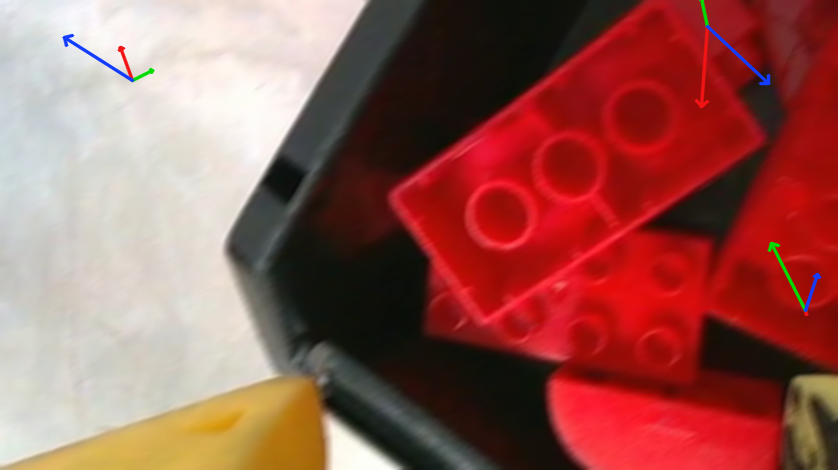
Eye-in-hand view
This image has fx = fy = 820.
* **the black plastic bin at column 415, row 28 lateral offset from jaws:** left 23 mm
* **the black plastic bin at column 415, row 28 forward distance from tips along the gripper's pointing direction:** 62 mm
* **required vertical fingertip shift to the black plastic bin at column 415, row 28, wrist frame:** up 24 mm
